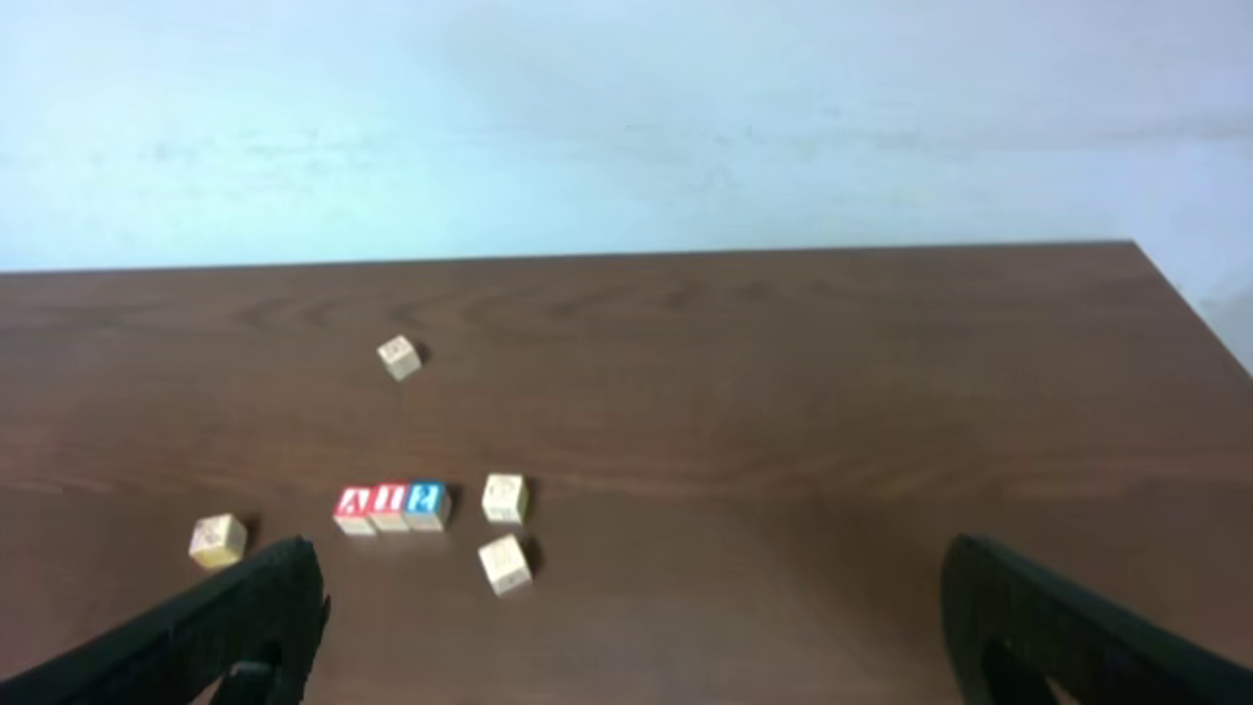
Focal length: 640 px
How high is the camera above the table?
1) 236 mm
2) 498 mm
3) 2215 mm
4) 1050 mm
2) 498 mm
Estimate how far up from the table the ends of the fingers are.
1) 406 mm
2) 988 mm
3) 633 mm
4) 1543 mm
1) 406 mm
